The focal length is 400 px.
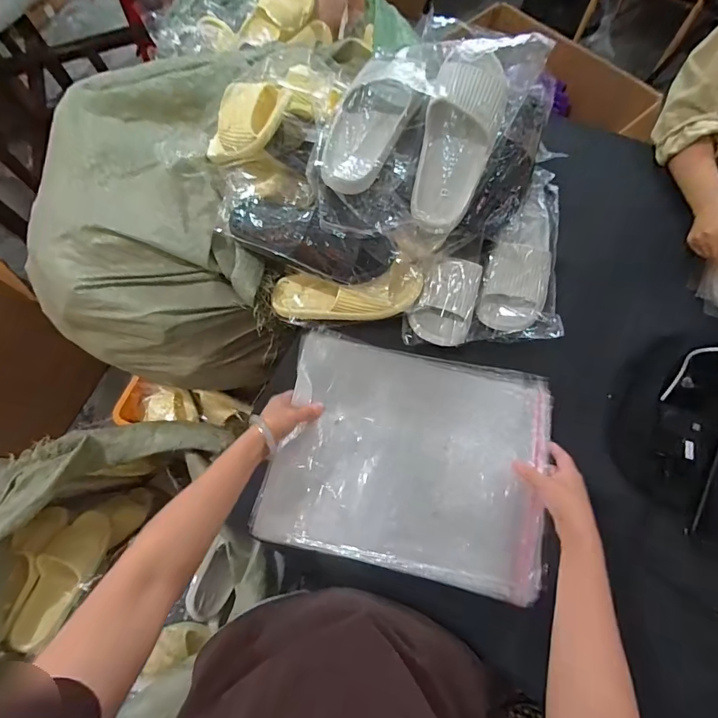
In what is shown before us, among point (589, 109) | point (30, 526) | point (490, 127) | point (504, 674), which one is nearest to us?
point (504, 674)

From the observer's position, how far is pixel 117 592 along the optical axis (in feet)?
1.081

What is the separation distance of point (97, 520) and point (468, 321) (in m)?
1.022

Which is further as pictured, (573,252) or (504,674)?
(573,252)

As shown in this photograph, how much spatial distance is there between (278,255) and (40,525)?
2.765ft

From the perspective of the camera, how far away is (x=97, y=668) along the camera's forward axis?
279mm

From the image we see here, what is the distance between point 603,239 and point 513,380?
37.6 cm

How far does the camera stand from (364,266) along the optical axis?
24.02 inches

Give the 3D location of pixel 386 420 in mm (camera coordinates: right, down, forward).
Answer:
(41, 92, 599)

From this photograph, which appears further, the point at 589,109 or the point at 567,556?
the point at 589,109

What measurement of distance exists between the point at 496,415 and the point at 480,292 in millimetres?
213

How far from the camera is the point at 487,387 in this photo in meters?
0.612

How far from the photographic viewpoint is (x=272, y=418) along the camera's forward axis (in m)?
0.547

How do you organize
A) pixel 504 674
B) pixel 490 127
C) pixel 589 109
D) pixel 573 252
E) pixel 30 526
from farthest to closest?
pixel 589 109
pixel 30 526
pixel 573 252
pixel 490 127
pixel 504 674

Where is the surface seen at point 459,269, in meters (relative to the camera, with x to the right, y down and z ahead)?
(0.163, -0.145, 0.643)

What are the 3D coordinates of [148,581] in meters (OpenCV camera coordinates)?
(-0.184, 0.195, 0.347)

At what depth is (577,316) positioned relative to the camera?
799 mm

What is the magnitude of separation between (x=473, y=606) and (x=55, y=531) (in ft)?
3.091

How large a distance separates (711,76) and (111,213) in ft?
3.832

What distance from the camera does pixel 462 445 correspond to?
592mm

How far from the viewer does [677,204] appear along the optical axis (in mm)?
747

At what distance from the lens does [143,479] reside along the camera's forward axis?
3.533 ft

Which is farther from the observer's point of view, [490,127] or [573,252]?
[573,252]
